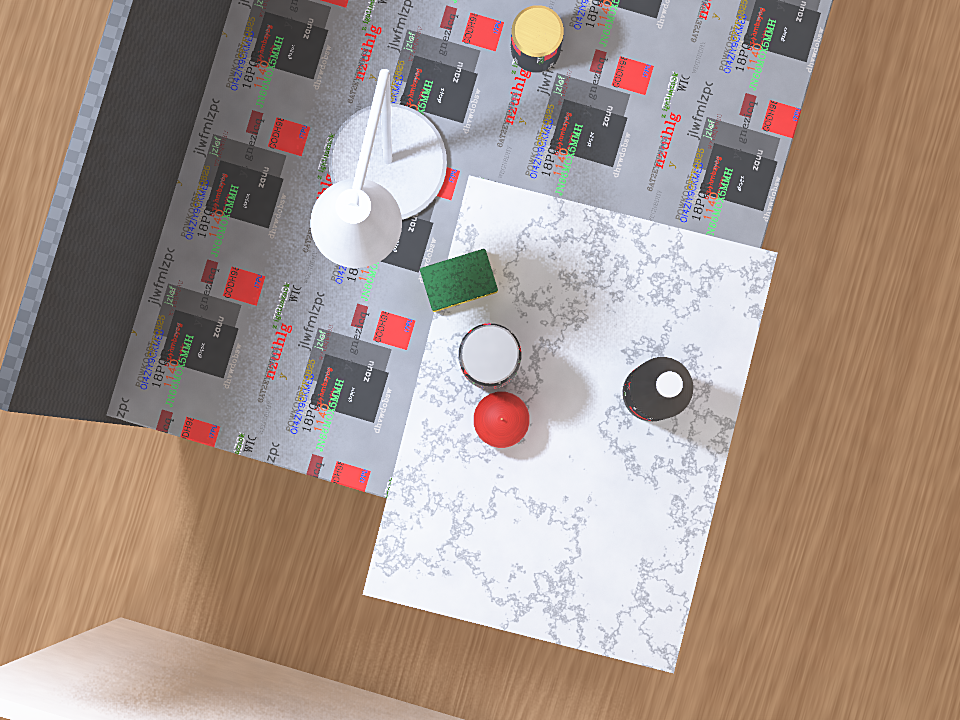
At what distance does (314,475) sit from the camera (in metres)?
2.957

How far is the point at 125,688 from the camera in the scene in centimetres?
298.1

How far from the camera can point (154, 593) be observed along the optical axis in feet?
12.427

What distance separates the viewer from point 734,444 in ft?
12.455

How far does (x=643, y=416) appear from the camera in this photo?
2849mm

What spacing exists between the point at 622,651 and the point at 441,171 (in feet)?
2.193

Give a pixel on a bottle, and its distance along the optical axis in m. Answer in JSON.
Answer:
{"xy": [658, 389], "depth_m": 2.659}

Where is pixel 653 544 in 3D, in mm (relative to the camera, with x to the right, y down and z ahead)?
(226, 241, 2950)

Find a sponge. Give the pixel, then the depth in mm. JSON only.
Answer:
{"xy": [459, 280], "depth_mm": 2936}

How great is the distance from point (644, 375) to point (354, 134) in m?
0.524

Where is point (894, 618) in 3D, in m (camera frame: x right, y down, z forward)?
(0.693, 0.432, 3.782)

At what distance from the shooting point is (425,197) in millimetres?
2956

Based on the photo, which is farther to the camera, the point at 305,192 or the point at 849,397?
the point at 849,397

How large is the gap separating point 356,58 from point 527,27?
0.255m

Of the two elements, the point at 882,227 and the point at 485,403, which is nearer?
the point at 485,403

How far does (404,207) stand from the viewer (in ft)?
9.696

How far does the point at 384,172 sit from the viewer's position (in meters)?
2.958

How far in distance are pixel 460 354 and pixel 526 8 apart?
44.7 centimetres
